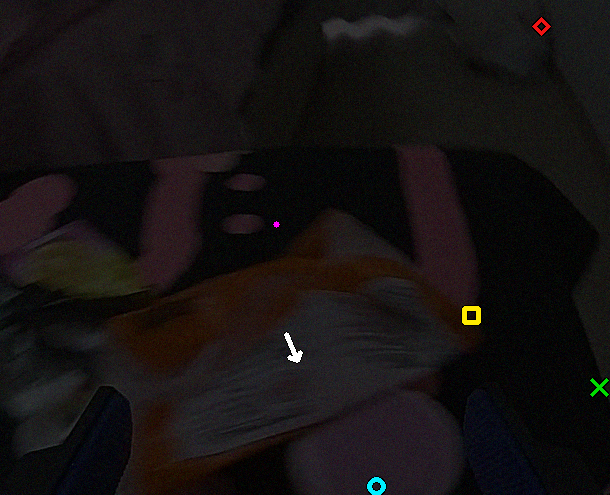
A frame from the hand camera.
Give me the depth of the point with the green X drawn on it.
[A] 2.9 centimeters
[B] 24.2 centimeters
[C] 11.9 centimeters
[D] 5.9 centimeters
B
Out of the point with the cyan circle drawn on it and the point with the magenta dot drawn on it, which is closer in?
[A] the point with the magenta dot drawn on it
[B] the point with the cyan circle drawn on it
B
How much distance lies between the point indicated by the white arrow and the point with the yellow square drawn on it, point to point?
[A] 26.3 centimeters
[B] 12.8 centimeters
B
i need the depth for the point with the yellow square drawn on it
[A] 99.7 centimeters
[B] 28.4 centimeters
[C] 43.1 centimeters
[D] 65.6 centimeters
B
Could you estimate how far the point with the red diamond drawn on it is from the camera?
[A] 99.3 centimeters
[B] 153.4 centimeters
B
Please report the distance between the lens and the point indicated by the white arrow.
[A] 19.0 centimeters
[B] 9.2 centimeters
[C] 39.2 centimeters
A
